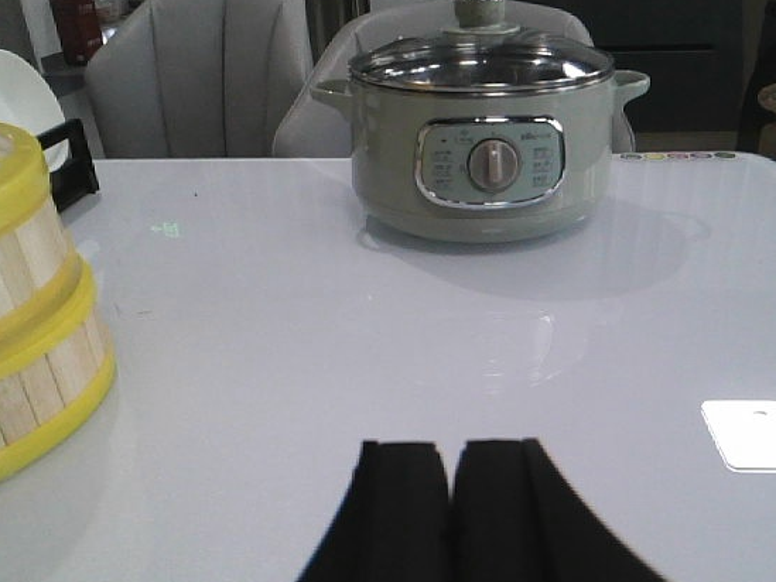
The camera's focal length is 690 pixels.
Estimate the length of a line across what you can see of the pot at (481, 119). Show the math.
Physical size ≈ 26.3 cm
Opposite edges: (354, 58), (602, 197)
Size in pixels = sqrt((602 - 354)^2 + (197 - 58)^2) = 284 px
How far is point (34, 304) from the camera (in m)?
0.37
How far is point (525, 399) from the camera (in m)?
0.42
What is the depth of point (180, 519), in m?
0.34
